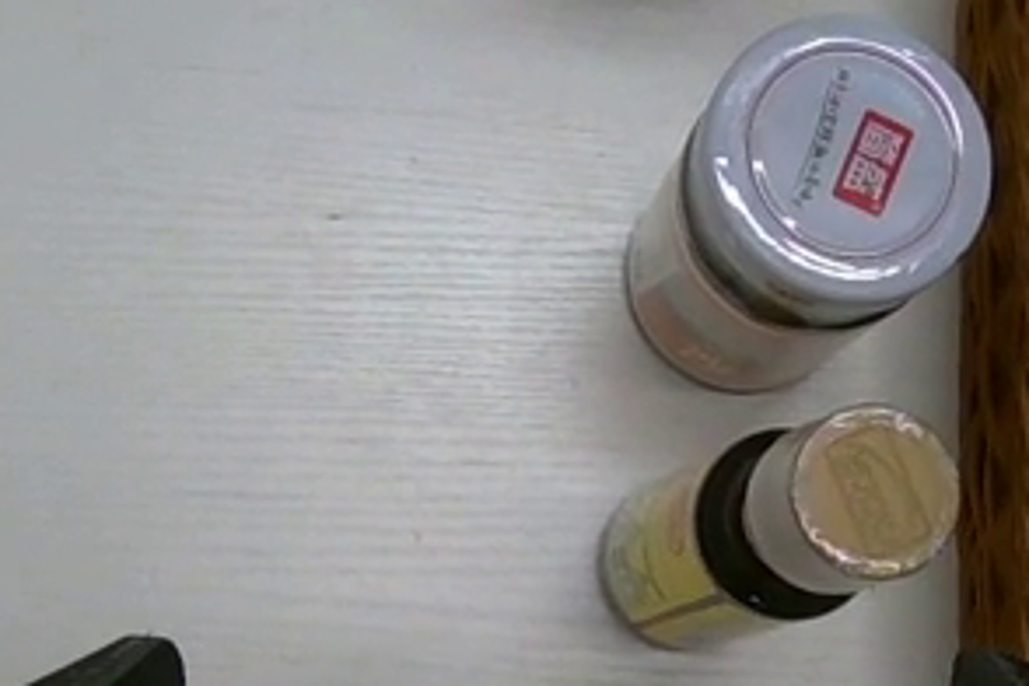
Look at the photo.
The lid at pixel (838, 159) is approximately 60 mm in width.
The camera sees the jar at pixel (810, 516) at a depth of 211 mm.
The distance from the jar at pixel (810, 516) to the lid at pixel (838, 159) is 100 mm.
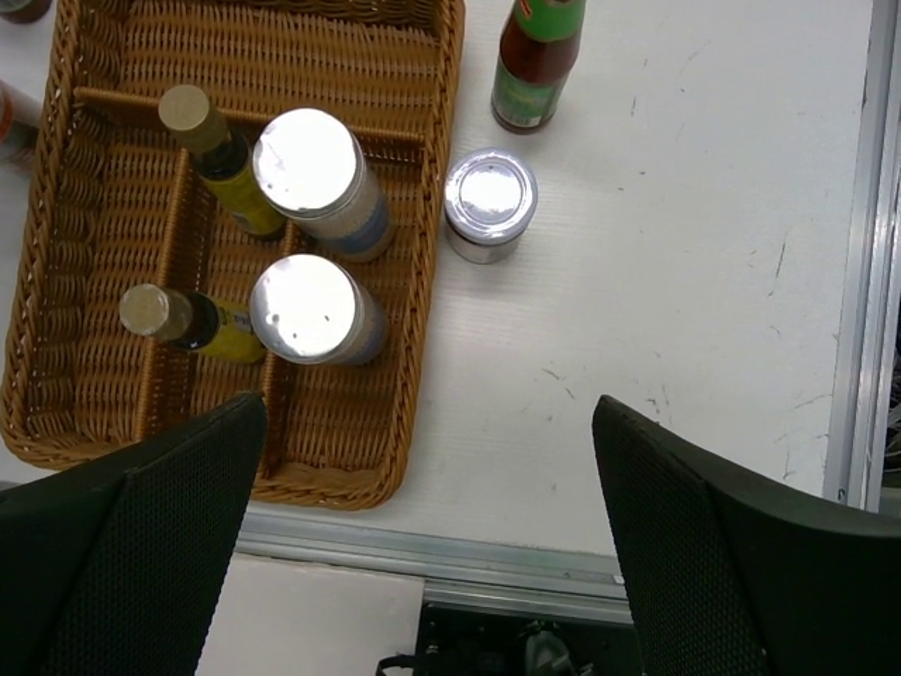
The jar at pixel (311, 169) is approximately 54 mm in width.
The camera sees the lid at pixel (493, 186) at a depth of 356 mm.
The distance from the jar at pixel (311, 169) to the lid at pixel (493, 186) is 119 mm.
